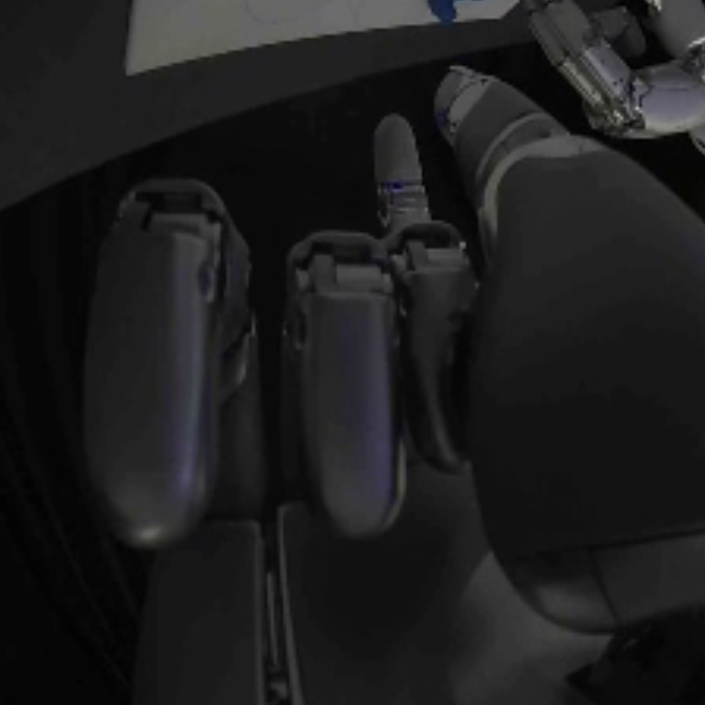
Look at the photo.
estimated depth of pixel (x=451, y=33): 14.8 inches
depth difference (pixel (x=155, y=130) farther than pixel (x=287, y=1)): 2.7 inches
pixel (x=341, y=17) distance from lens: 9.8 inches
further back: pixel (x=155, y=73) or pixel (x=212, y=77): pixel (x=212, y=77)
